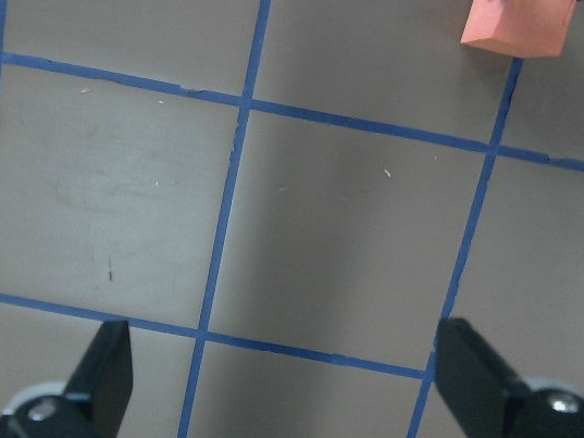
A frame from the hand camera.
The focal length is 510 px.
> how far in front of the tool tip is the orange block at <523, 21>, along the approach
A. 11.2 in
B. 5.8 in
A
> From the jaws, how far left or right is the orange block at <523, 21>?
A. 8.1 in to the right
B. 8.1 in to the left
A
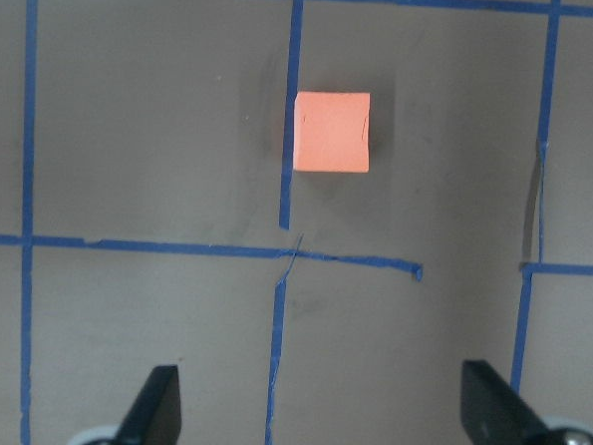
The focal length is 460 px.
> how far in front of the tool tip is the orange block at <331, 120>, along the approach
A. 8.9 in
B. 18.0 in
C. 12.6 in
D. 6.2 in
A
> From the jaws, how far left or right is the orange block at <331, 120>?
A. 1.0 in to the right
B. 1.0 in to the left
A
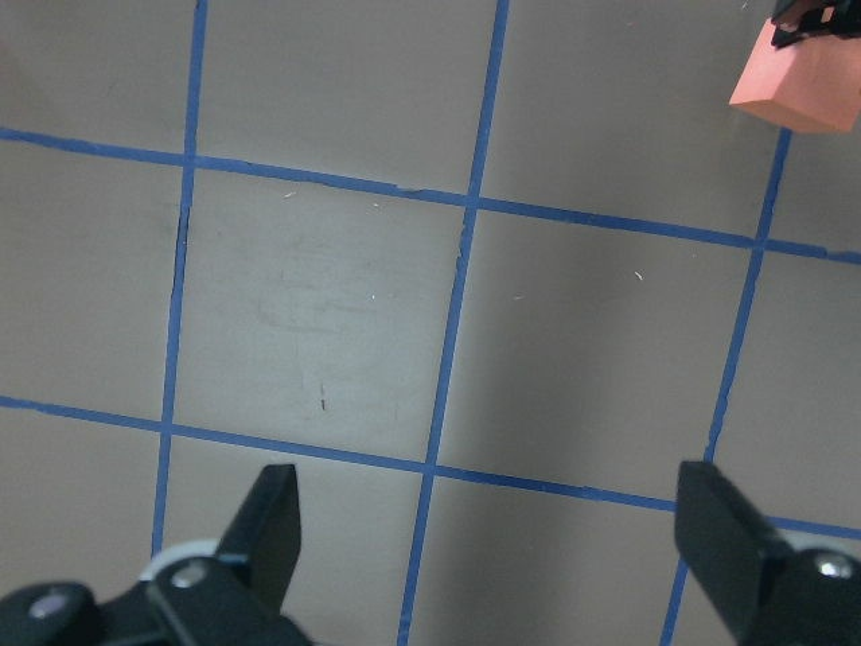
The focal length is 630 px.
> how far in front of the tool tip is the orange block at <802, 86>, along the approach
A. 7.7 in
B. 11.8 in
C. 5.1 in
B
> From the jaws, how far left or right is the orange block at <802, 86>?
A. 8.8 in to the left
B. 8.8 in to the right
B
